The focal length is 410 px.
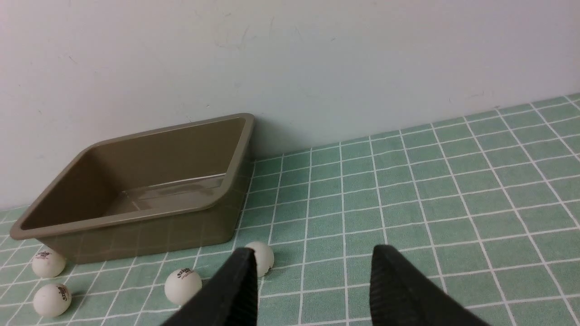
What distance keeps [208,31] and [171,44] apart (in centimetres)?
5.8

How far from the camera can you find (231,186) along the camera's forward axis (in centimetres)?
48.4

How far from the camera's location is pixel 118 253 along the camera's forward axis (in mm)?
559

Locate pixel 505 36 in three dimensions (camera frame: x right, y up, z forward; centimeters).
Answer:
(28.2, 18.3, 56.5)

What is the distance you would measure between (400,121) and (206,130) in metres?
0.31

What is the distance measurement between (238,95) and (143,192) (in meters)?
0.24

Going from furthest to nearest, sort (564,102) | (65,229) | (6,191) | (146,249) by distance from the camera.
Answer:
1. (6,191)
2. (564,102)
3. (146,249)
4. (65,229)

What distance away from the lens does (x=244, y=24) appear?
572 mm

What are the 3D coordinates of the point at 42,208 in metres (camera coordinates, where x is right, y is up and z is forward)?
(-0.357, -0.053, 0.576)

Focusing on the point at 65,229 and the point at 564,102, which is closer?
the point at 65,229

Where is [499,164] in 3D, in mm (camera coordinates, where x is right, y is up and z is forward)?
(254, 8, 524)

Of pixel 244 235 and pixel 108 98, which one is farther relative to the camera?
pixel 108 98

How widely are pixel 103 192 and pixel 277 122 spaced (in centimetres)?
31.4

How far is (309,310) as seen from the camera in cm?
41.7

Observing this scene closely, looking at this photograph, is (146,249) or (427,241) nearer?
(427,241)

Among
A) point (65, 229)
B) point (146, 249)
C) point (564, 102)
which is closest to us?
point (65, 229)

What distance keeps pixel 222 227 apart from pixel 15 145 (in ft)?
1.50

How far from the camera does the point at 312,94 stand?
2.065 feet

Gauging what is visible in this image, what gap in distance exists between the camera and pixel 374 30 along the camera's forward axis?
569mm

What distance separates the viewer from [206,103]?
0.65 metres

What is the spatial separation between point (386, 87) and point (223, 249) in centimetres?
33.3

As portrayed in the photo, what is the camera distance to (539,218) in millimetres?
437

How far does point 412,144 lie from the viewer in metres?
0.61
